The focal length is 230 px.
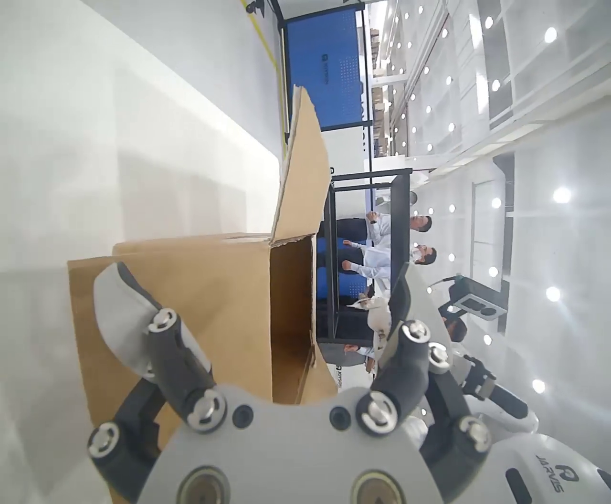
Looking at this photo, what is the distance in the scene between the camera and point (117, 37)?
20.9cm

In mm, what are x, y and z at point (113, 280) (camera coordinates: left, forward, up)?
(71, 88, -10)

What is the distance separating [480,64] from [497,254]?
3.824 m

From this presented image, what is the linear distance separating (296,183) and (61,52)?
0.734 feet

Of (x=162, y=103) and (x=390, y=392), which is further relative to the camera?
(x=162, y=103)

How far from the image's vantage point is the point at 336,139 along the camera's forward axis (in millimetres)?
2915

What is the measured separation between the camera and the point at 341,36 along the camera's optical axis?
8.674ft

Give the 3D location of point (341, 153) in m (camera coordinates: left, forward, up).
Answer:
(-0.630, 2.933, 1.326)

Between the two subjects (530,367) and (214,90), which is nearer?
(214,90)

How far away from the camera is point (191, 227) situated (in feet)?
1.084

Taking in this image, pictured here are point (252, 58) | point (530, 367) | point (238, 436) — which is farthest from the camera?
point (530, 367)

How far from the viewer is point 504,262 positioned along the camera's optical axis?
4.756m

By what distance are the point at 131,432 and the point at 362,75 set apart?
140.55 inches

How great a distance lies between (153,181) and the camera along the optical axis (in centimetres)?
26.5

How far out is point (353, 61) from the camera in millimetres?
2672

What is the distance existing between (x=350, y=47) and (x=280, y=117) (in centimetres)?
119.7

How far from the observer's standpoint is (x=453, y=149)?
533.6 centimetres

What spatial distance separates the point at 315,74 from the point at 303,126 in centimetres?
344.8

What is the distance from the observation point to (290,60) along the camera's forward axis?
2847 millimetres

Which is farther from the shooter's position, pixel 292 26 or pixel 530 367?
pixel 530 367

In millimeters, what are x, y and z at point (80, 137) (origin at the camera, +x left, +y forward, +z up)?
(184, 185, 103)

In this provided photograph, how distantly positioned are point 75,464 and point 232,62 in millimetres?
2264

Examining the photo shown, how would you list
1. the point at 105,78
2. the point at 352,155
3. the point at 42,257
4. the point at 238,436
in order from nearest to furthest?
the point at 238,436, the point at 42,257, the point at 105,78, the point at 352,155
